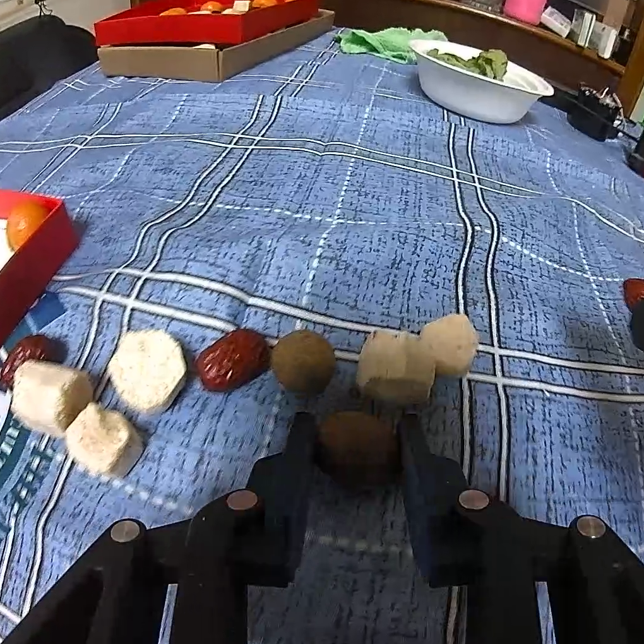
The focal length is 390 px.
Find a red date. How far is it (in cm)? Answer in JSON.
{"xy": [232, 367], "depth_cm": 12.6}
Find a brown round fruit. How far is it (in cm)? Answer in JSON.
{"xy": [303, 361], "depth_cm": 12.7}
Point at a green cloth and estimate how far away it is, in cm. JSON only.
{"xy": [390, 41], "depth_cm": 41.3}
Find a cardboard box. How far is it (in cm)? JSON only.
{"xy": [207, 16], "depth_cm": 29.0}
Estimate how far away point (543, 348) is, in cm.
16.1
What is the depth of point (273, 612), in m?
0.091
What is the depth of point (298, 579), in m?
0.098
